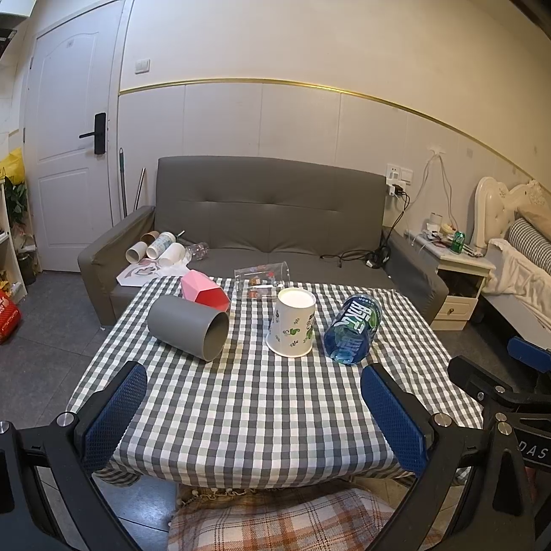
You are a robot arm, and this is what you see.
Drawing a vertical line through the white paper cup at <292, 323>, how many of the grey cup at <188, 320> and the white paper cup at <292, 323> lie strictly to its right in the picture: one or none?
none
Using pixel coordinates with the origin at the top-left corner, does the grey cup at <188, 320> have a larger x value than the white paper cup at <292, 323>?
no
